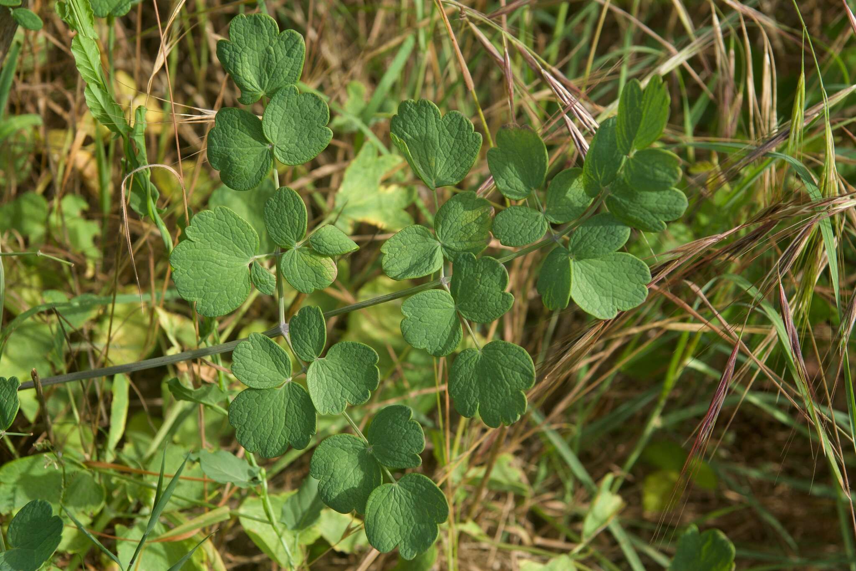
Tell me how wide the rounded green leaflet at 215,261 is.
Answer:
Approx. 2.8 centimeters.
